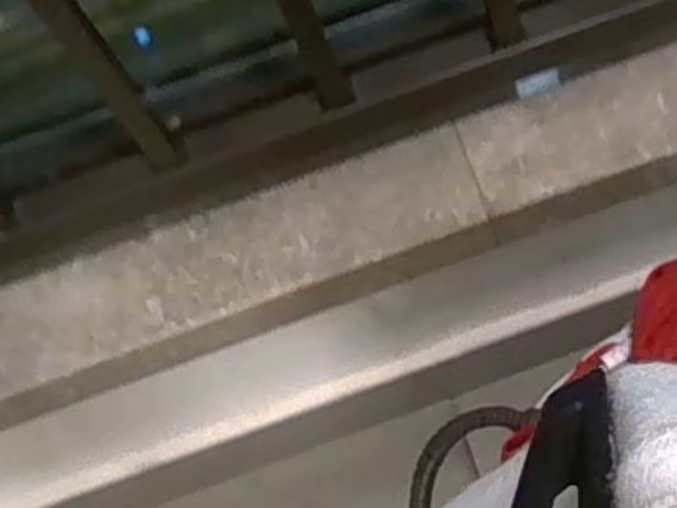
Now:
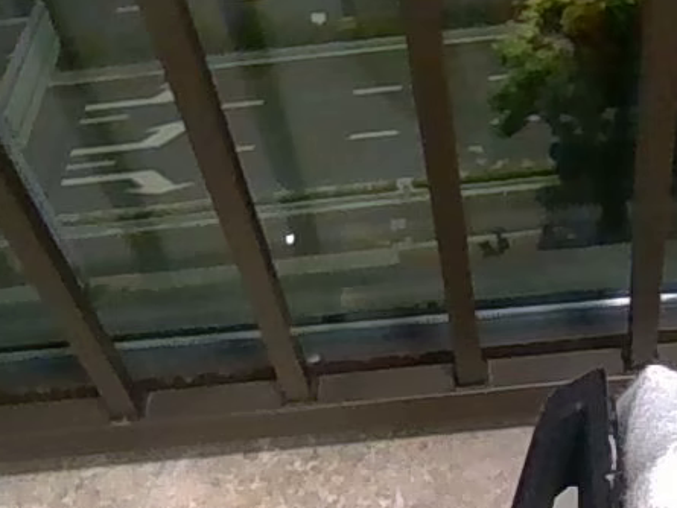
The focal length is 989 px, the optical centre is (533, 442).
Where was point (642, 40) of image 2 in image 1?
out of view
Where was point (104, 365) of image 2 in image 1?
out of view
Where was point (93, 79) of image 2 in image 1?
out of view
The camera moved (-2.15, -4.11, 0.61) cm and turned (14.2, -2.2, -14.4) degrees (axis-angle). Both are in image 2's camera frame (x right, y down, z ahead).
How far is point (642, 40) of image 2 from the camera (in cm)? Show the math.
Match in image 1: out of view, so can't triangulate
Estimated depth: about 53.6 cm
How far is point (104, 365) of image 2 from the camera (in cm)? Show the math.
Match in image 1: out of view, so can't triangulate
Estimated depth: about 67.8 cm
